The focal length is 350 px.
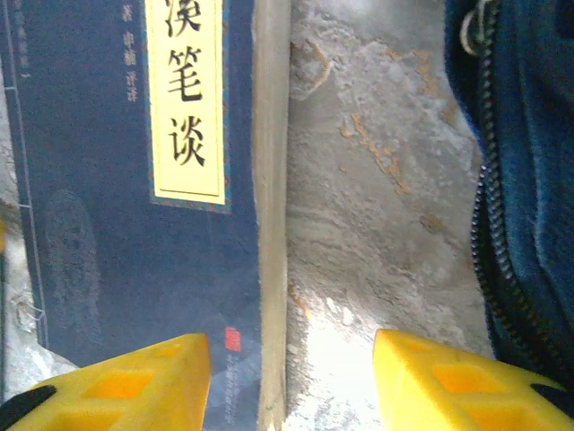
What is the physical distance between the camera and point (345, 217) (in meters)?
0.099

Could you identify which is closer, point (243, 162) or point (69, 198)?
point (243, 162)

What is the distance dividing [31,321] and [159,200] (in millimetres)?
130

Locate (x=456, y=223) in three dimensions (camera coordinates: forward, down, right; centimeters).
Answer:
(8.7, 0.2, 4.2)

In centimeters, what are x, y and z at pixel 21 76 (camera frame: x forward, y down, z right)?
(13.8, -5.5, -10.6)

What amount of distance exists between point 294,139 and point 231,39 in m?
0.031

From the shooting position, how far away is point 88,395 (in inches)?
2.52

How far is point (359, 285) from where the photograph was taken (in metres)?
0.101

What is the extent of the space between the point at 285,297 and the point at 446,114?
69 millimetres

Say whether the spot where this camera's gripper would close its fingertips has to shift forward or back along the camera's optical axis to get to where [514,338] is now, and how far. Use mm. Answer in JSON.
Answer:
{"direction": "back", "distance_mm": 20}

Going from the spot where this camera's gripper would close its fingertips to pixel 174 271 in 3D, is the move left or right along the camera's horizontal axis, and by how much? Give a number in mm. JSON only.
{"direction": "left", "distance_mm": 39}

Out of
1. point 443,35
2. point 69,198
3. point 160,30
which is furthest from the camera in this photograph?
point 69,198

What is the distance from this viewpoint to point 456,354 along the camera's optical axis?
7.5 centimetres

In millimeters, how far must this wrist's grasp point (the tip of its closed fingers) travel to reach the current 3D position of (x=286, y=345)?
23

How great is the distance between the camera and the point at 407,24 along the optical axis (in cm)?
8.4

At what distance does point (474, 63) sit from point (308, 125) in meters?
0.043

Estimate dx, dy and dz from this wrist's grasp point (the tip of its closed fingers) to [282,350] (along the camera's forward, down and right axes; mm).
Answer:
(20, 8, -3)

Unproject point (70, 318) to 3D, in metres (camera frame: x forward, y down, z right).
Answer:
(0.152, 0.045, -0.095)

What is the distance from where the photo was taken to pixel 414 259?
0.305 ft

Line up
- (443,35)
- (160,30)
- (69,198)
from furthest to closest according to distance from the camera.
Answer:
(69,198) > (160,30) > (443,35)

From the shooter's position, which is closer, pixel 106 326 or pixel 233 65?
pixel 233 65

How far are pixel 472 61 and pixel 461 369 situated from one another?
0.211 ft

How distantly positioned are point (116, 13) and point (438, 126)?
0.336 ft

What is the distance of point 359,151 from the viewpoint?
0.094 meters

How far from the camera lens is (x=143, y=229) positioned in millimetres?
120

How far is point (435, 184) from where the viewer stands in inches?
3.45

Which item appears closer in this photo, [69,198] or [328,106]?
[328,106]
